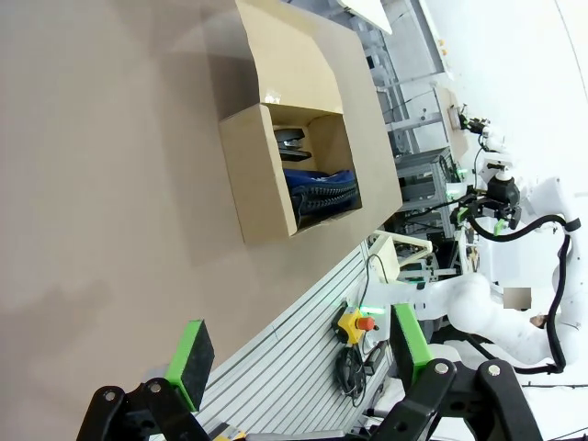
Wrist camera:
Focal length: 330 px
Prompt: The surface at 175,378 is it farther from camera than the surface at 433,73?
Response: no

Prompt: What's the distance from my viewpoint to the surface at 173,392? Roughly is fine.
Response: approx. 10 cm

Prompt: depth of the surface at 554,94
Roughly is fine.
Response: approx. 269 cm

